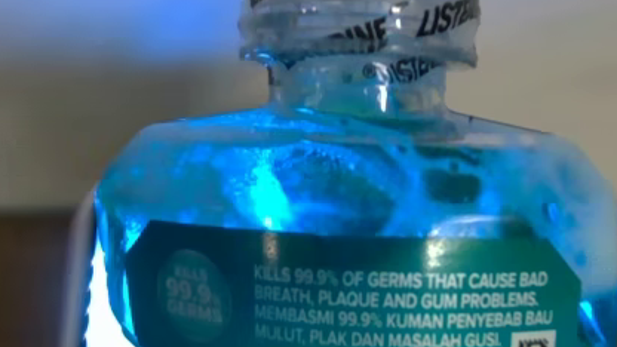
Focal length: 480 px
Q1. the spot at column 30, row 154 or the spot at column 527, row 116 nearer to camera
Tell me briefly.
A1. The spot at column 527, row 116 is in front.

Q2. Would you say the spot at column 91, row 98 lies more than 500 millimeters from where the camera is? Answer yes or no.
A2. No

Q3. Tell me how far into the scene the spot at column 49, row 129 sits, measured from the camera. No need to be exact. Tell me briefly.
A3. The spot at column 49, row 129 sits about 250 millimeters away.

